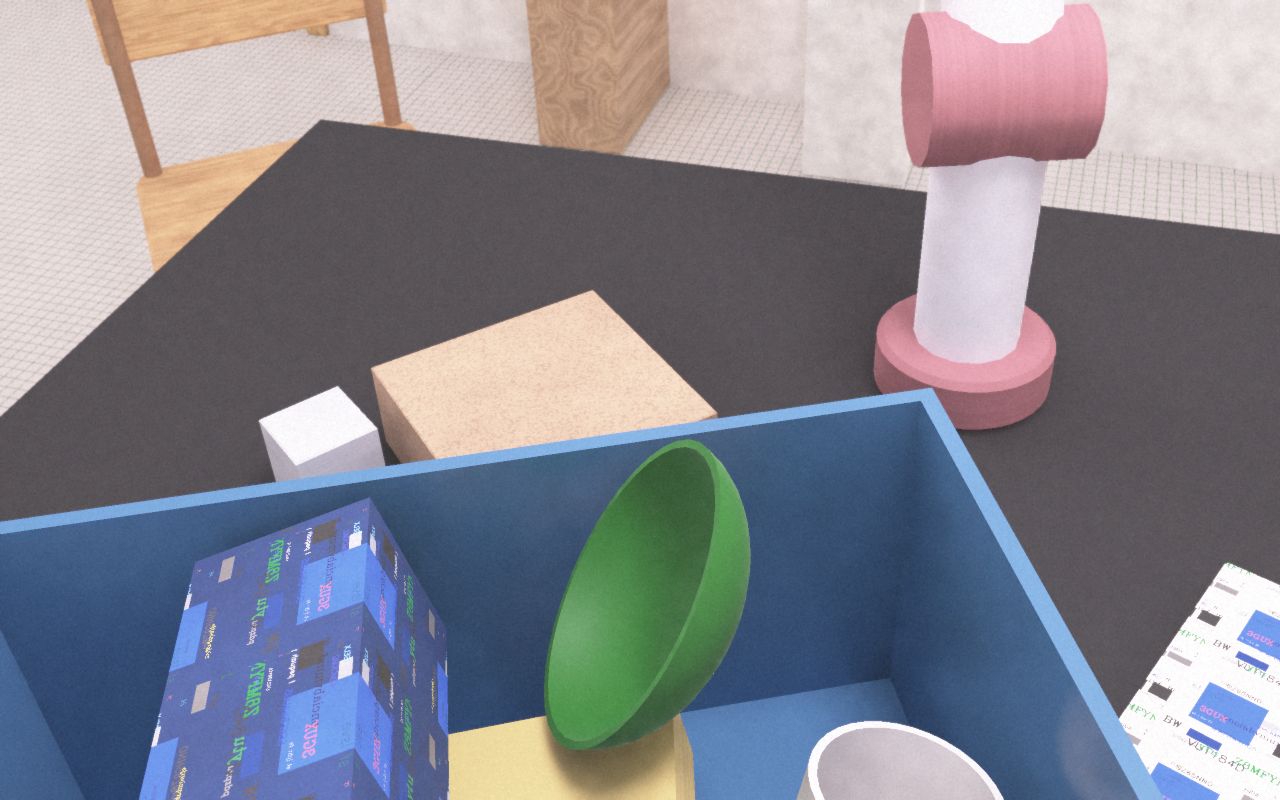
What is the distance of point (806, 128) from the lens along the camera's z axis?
2853mm

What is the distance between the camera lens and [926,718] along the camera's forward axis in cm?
58.6

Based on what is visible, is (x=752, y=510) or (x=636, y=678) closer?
(x=636, y=678)

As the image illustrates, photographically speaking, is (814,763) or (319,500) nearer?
(814,763)

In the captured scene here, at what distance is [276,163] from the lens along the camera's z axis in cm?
106.9

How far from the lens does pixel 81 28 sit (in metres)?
3.733

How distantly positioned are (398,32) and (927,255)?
3026 mm

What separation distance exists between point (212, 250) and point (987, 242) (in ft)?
1.811

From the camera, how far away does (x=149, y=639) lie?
21.24 inches

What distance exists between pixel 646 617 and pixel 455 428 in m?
0.241

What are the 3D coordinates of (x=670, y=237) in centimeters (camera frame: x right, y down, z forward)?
(2.2, -11.5, 95.7)

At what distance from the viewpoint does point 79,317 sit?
261.2 cm

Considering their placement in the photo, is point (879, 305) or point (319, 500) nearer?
point (319, 500)

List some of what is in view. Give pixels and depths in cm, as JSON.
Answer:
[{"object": "cube", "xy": [321, 438], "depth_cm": 72.3}]

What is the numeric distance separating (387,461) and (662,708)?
39.2cm

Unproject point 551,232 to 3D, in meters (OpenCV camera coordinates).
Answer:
(-0.063, -0.120, 0.969)

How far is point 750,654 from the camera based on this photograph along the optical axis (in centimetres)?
60.9

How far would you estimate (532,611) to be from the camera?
568mm
